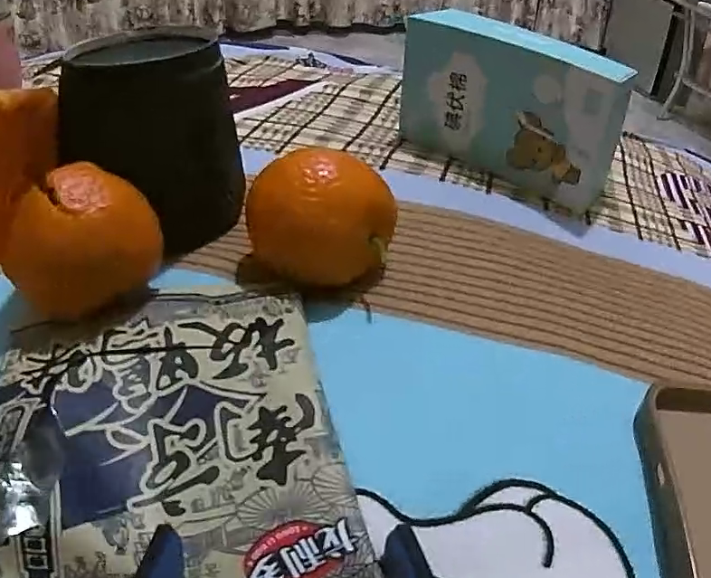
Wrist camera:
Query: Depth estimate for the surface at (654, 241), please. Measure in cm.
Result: 24.2
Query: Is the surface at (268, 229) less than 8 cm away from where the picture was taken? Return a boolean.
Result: false
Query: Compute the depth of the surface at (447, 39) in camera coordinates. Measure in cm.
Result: 24.8
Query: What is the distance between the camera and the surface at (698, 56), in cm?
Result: 202.6
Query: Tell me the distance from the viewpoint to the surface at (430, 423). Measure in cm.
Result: 14.6
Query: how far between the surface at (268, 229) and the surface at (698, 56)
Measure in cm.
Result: 268.4
